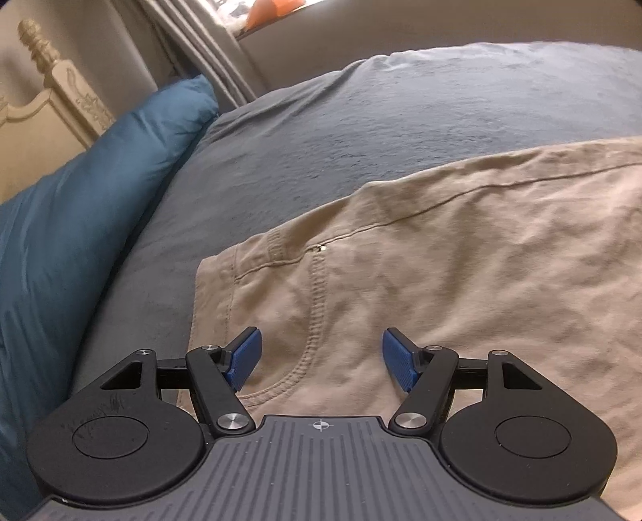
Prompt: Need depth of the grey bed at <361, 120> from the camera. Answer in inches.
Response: 11.8 inches

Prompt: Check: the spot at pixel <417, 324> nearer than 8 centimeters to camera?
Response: no

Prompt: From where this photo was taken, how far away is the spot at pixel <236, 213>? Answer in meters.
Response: 0.286 meters

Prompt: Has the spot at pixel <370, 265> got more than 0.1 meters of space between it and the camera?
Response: yes

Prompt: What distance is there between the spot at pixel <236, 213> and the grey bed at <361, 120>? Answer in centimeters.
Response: 16.6 centimeters

